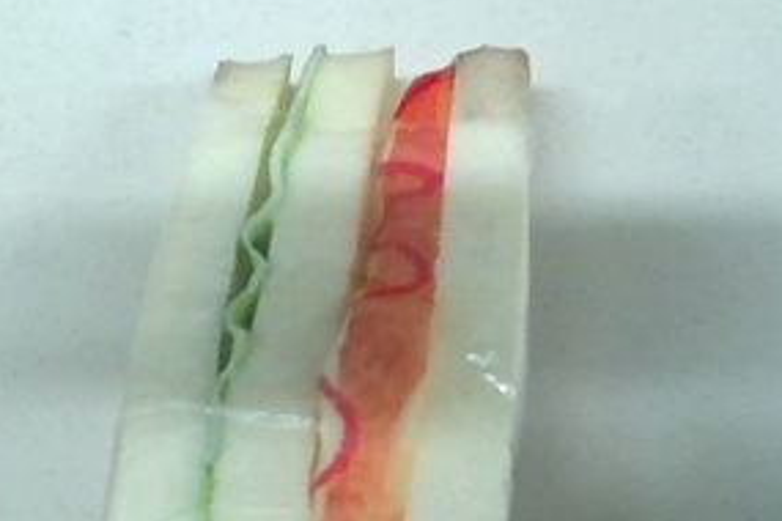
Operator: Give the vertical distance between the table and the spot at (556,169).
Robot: 0.0 cm
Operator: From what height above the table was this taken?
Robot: 19.3 cm
